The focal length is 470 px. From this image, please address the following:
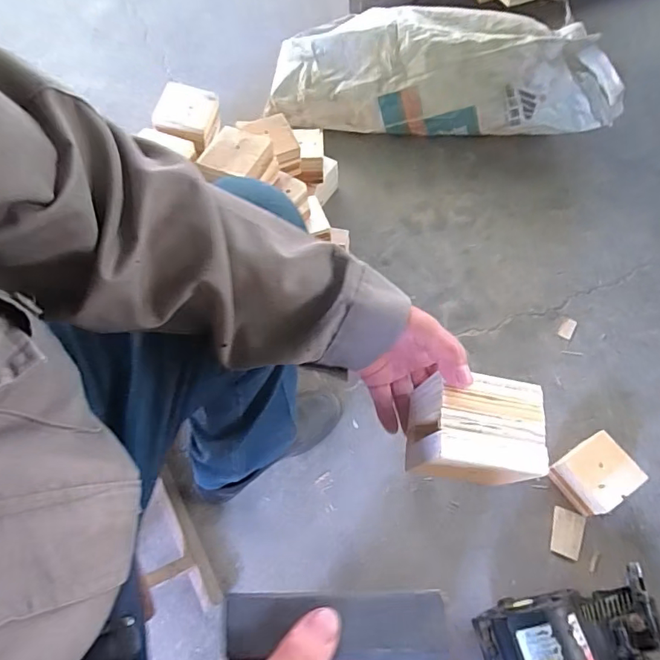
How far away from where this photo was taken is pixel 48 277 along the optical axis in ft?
1.12

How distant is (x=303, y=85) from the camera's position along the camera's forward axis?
3.980 ft

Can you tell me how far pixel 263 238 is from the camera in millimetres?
383

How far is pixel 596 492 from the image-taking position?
2.385 ft

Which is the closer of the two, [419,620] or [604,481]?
[419,620]

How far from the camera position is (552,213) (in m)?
1.11

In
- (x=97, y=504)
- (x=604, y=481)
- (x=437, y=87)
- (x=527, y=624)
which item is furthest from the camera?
(x=437, y=87)

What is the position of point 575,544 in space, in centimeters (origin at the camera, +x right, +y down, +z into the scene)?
(39.2, 34.3, 75.4)

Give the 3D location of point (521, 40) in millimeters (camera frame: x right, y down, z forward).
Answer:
(457, -688, 1122)

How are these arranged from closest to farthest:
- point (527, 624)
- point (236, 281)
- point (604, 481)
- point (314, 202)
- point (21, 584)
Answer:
point (21, 584) < point (236, 281) < point (527, 624) < point (604, 481) < point (314, 202)

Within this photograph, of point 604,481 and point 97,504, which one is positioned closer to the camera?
point 97,504

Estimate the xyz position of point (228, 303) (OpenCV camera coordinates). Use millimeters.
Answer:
(-81, -21, 373)

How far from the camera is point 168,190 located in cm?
34.2

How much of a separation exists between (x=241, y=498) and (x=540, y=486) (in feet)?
1.64

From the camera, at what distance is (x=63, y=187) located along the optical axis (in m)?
0.27

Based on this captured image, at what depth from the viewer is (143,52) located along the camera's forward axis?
4.602ft

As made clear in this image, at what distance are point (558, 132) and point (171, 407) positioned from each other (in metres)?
1.19

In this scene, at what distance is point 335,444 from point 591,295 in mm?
621

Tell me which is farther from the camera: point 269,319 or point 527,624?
point 527,624

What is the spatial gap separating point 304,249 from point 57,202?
0.626ft

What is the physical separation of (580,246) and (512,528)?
64.5cm

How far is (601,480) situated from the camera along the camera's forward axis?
2.389ft

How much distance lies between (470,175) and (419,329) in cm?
89.3
